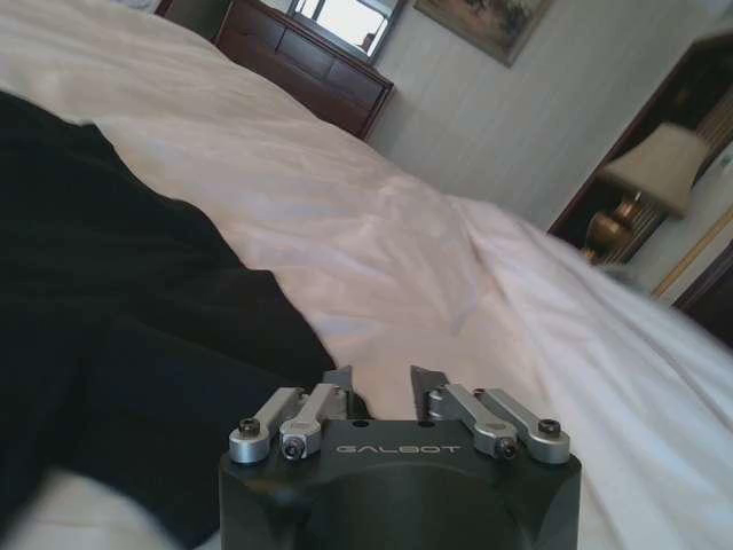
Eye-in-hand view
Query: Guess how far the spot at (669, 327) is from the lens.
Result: Somewhere near 0.62 meters.
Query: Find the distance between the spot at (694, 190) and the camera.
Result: Approximately 2.04 meters.
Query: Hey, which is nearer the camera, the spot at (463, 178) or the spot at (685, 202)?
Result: That's the spot at (685, 202).
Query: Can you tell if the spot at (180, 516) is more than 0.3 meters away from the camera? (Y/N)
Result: N
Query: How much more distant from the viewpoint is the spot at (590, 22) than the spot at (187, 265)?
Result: My estimate is 2.56 meters.
